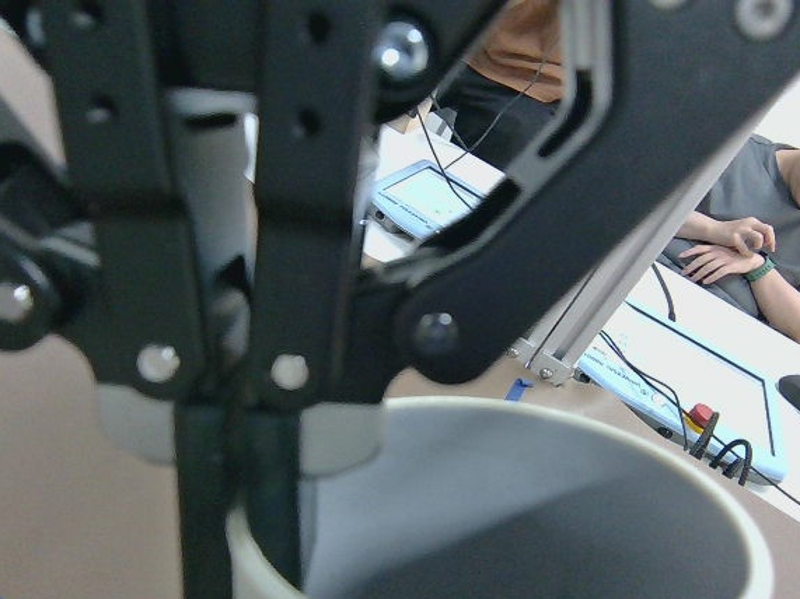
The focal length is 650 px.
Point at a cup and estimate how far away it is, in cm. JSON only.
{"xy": [509, 535], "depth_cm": 15.1}
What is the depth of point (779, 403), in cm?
94.4
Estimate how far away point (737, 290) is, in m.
1.254
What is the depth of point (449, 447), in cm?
14.9
